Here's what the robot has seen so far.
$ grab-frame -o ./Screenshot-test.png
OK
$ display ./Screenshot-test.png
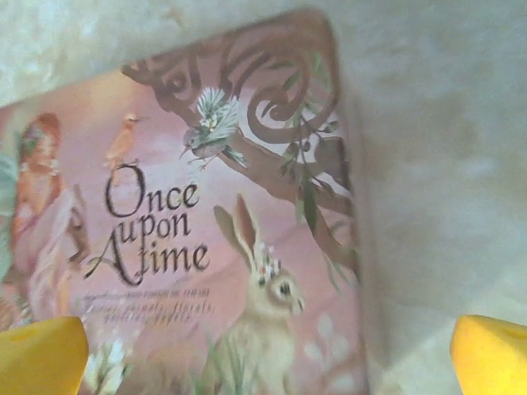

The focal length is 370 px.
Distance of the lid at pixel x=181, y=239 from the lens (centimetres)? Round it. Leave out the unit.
17

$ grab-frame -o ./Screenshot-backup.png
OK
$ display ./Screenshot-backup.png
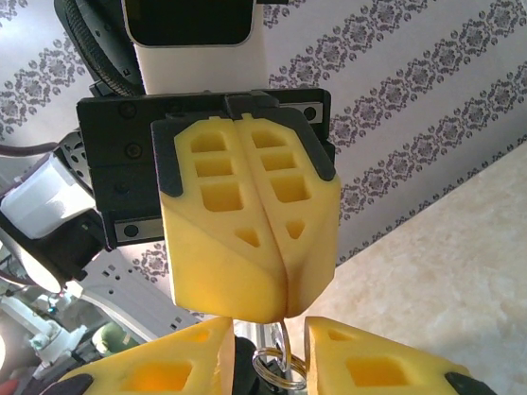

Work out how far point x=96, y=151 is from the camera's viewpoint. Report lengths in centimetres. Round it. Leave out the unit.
14

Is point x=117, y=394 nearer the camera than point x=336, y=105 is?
yes

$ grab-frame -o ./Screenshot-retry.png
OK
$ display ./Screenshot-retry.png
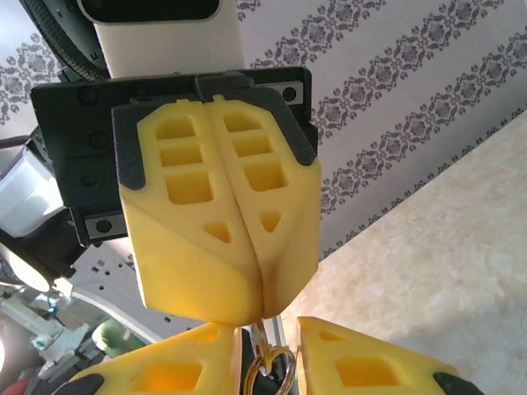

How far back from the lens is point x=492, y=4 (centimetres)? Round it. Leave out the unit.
67

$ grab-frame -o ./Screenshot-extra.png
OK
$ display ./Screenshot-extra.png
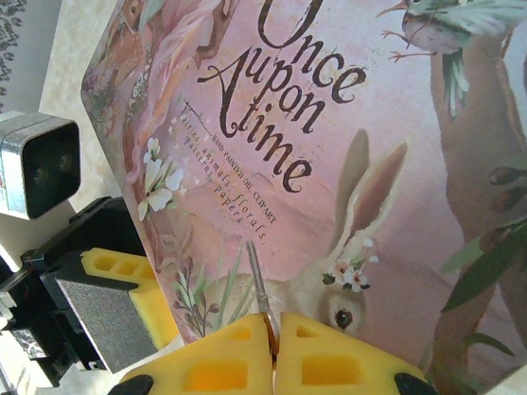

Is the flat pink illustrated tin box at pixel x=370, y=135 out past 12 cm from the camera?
no

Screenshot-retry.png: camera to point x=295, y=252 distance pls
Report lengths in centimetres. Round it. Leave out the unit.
9

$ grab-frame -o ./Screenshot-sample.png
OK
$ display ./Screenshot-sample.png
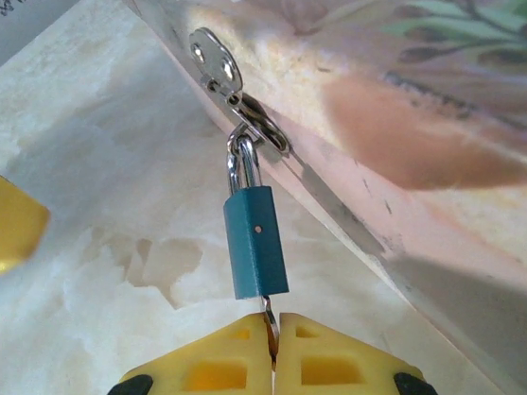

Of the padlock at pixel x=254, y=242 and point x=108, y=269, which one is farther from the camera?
point x=108, y=269

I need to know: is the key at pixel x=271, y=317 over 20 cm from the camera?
no

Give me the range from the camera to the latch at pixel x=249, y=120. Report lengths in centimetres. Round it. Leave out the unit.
9

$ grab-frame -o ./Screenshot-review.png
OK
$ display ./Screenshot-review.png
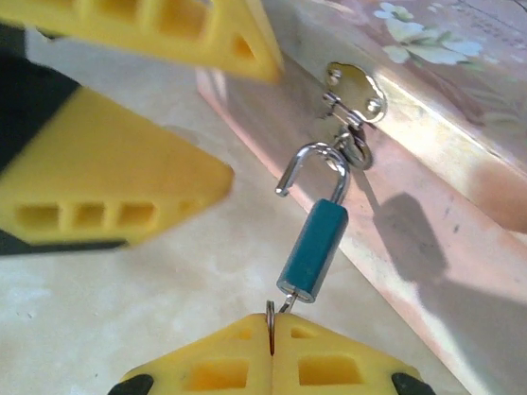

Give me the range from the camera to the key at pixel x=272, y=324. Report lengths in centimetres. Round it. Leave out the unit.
8

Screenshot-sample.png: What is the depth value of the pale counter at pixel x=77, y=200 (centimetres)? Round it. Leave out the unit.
22

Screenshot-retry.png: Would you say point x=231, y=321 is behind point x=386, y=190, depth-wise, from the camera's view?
no

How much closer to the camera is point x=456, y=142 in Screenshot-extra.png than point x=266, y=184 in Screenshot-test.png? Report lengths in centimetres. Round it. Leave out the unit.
8

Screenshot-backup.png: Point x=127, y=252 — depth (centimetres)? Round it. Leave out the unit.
77

